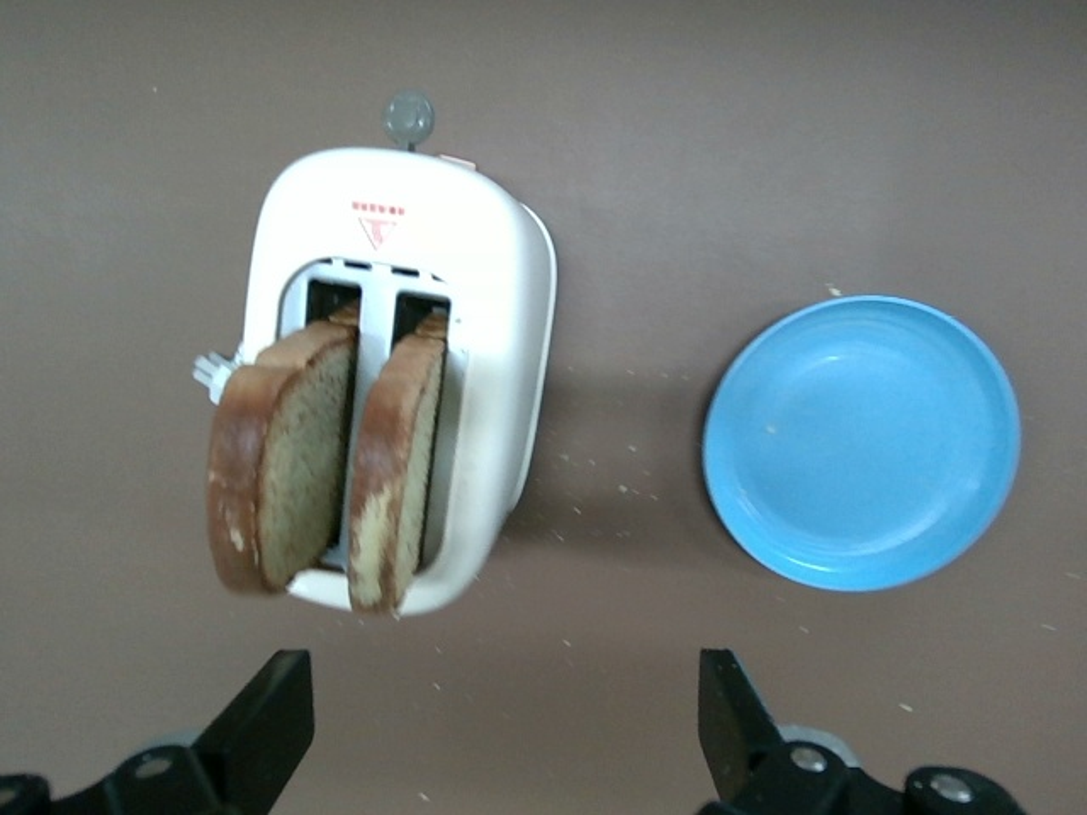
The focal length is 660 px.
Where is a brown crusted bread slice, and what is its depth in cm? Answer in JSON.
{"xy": [394, 445], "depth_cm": 22.9}
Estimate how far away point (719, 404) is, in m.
0.43
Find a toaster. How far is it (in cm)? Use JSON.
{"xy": [410, 233], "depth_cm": 28.6}
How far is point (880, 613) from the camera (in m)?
0.47
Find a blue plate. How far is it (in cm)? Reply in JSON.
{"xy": [861, 449], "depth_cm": 44.5}
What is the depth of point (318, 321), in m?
0.30
